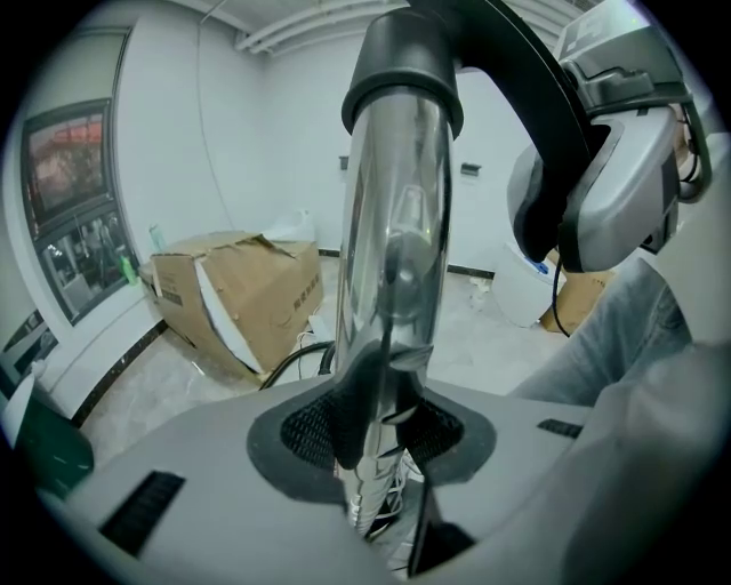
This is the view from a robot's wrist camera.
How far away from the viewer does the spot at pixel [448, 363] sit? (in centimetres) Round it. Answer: About 86 cm from the camera.
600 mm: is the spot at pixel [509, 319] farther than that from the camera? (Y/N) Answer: Y
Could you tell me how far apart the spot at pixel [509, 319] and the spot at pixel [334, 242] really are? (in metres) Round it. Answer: It comes to 1.85 m.
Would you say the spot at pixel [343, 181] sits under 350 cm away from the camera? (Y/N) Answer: Y
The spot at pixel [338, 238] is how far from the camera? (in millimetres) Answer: Roughly 1859 mm.
